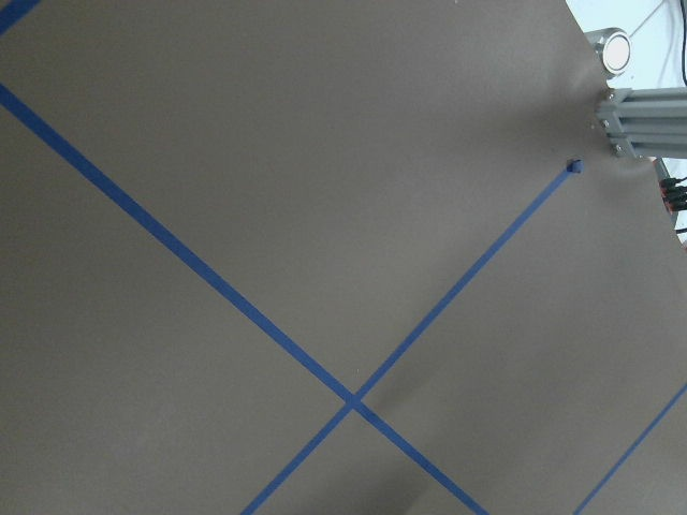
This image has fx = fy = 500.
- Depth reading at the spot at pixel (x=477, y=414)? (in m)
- 0.543 m.
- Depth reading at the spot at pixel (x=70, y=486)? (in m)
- 0.392 m.
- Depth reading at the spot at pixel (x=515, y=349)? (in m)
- 0.541 m.
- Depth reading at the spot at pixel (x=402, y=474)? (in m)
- 0.522 m.
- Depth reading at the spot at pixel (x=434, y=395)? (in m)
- 0.513 m.
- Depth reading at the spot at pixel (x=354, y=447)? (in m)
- 0.490 m.
